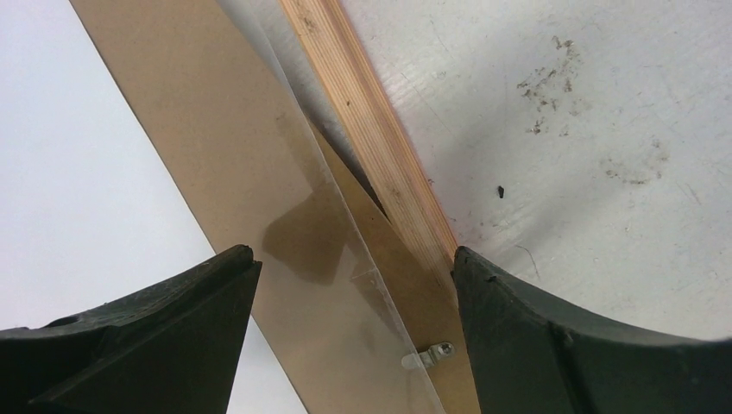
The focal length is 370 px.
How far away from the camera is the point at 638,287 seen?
0.528 ft

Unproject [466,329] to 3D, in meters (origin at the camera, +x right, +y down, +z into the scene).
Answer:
(0.035, 0.040, 0.127)

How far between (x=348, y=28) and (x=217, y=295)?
0.12 metres

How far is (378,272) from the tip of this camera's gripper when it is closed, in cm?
2.9

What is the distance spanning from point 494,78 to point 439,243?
0.07 metres

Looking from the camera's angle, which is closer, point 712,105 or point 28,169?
point 712,105

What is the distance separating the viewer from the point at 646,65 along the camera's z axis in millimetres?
143

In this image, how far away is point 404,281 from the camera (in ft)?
0.57

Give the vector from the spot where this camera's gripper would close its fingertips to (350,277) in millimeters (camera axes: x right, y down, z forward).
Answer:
(-1, 14, 25)

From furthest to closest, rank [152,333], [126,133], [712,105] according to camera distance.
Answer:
[126,133]
[712,105]
[152,333]

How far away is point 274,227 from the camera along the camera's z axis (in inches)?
6.92

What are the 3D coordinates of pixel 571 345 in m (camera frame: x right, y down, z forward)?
(0.034, 0.022, 0.061)

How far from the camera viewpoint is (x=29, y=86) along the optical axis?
0.589 ft

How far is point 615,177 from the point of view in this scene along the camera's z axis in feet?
0.50

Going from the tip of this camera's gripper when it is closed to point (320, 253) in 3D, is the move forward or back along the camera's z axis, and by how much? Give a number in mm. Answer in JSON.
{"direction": "forward", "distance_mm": 26}

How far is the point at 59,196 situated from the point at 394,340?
186mm

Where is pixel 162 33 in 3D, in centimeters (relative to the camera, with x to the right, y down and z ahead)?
(-9.0, -8.0, 16.6)

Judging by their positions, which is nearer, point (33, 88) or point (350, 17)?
point (350, 17)

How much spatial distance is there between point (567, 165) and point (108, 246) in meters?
0.23

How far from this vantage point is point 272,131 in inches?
6.65

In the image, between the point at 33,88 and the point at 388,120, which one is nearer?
the point at 388,120

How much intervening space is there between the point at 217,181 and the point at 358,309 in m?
0.09

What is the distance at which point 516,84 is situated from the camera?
15.1 centimetres

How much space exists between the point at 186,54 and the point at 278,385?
0.554 ft

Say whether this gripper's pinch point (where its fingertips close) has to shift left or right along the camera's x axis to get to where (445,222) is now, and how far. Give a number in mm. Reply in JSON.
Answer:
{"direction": "right", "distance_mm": 42}

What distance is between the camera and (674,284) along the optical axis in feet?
0.52

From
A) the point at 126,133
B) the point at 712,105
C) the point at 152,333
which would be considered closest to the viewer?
the point at 152,333
